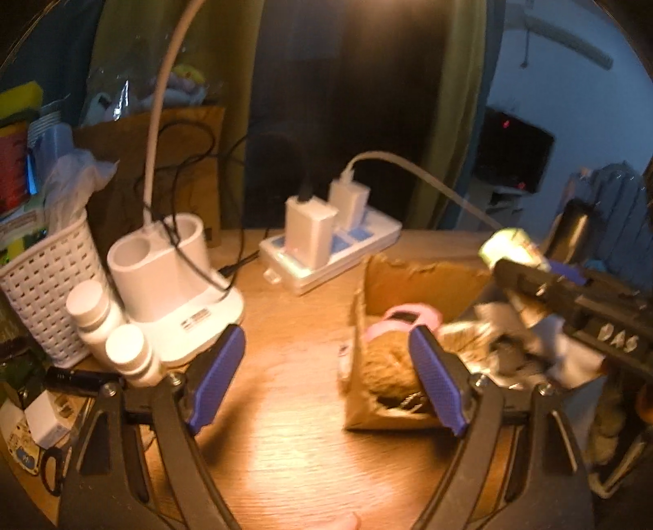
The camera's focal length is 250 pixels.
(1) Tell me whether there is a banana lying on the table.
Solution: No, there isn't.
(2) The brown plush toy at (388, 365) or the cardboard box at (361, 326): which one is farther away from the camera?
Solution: the cardboard box
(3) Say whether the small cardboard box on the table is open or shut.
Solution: The small cardboard box is open at the top.
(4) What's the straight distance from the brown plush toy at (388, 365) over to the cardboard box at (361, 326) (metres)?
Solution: roughly 0.033 m
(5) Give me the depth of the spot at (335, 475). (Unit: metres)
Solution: roughly 0.120 m
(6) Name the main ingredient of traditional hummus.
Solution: Chickpeas
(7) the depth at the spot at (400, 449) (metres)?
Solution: roughly 0.137 m
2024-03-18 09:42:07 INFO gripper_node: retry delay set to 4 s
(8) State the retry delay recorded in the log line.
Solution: The retry delay was set to 4 s.
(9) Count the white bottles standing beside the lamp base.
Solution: Two
